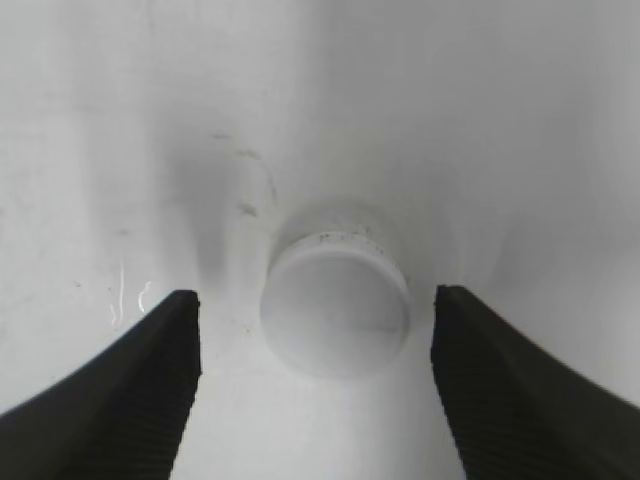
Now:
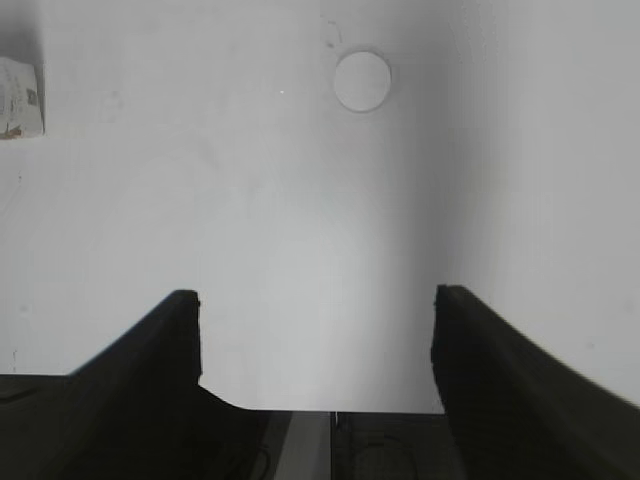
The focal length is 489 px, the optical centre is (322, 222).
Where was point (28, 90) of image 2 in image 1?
out of view
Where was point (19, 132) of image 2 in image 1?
out of view
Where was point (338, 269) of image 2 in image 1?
out of view
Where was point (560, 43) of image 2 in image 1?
out of view
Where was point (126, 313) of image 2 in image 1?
out of view
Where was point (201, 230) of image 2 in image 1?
out of view
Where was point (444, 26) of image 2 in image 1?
[478, 87]
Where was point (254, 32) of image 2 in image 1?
out of view
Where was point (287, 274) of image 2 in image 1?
out of view
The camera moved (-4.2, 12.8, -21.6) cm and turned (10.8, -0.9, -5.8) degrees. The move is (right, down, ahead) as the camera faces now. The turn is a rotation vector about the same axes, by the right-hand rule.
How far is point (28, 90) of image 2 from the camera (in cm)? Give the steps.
Same point in image 1: out of view, so can't triangulate
Depth by eye: about 36.2 cm
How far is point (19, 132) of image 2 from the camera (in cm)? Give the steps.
Same point in image 1: out of view, so can't triangulate
Depth by eye: about 35.8 cm
